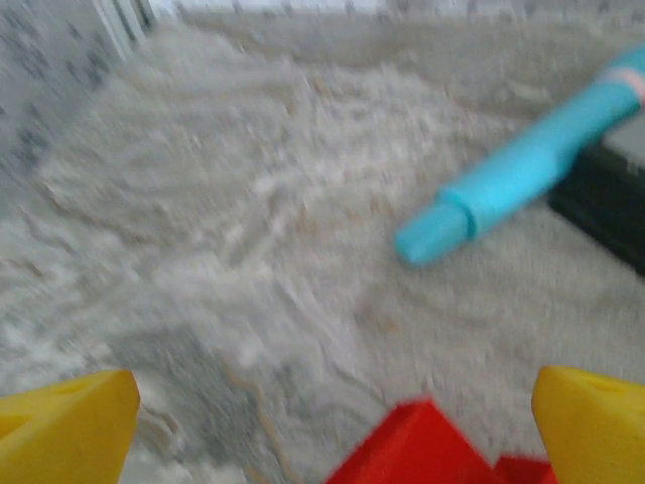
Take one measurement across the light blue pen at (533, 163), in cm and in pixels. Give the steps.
Physical size ≈ 3.2 cm
Edge pixels: (515, 139), (551, 188)
Apparent size = sqrt((551 - 515)^2 + (188 - 139)^2) = 61 px
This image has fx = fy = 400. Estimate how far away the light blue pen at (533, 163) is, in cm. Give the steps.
Distance = focal length * physical size / apparent size = 400 * 3.2 / 61 = 21.0 cm
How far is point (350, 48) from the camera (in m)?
0.335
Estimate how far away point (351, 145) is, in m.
0.264
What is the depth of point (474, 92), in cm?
29.1
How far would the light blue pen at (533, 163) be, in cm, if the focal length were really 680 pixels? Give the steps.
Distance = focal length * physical size / apparent size = 680 * 3.2 / 61 = 35.7 cm
